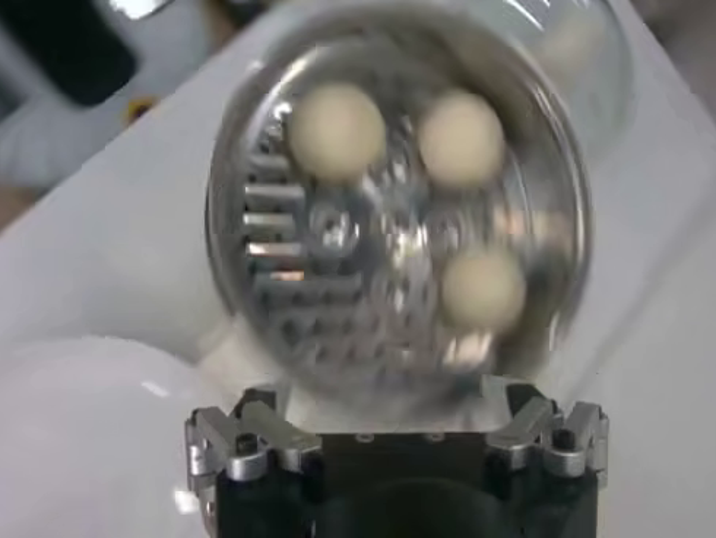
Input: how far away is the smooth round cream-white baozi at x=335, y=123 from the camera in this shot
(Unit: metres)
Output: About 0.355 metres.
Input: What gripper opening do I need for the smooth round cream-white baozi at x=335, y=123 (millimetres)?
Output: About 74 millimetres.
